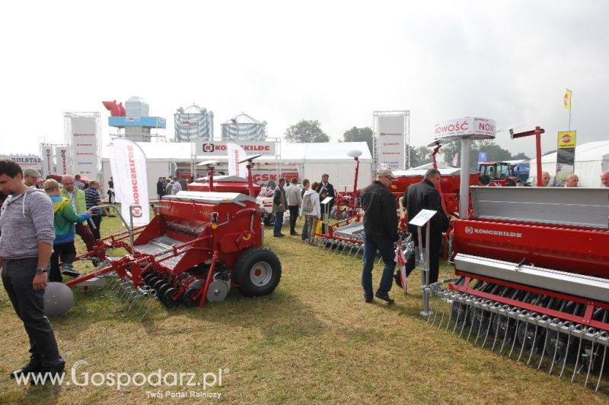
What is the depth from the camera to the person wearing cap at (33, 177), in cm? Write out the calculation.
Edge pixels: (32, 168), (32, 186)
Real size across the view ≈ 26.4 cm
Apparent size = 186 − 168 = 18 px
Focal length ≈ 390 px
Distance = focal length × real size / apparent size = 390 × 26.4 / 18 = 572.0 cm
